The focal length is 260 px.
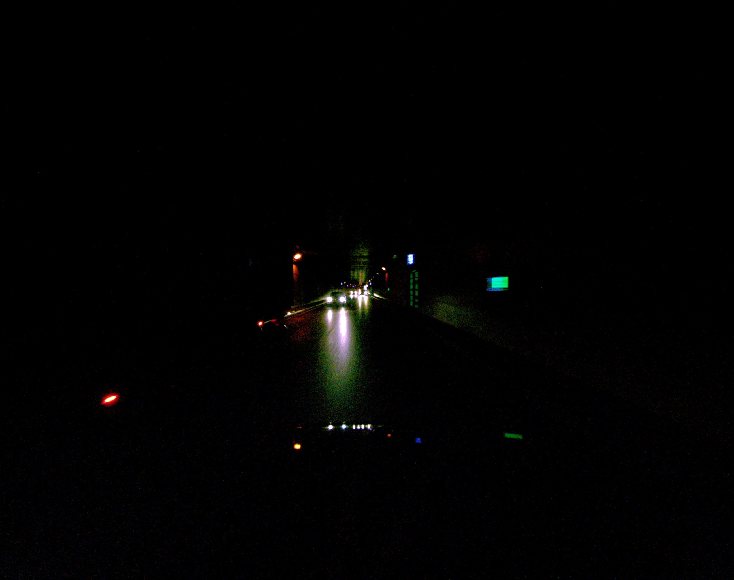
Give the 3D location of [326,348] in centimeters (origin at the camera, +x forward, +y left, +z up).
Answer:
(750, 123, -162)

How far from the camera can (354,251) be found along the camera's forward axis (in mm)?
19821

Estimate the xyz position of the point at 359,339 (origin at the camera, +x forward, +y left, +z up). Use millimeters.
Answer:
(8764, 294, -1567)

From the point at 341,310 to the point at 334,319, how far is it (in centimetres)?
642

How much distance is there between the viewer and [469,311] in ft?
23.2

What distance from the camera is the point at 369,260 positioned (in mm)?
26635

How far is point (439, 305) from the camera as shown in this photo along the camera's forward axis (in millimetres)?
10037

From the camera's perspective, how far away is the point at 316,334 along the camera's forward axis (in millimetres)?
9928

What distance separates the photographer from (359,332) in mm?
10030

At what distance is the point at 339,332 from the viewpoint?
33.8ft

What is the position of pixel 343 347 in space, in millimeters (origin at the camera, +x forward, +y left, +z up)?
(7511, 717, -1599)

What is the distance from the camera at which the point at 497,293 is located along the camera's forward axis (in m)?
5.59

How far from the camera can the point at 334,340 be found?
8.61 meters

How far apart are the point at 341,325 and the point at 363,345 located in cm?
462
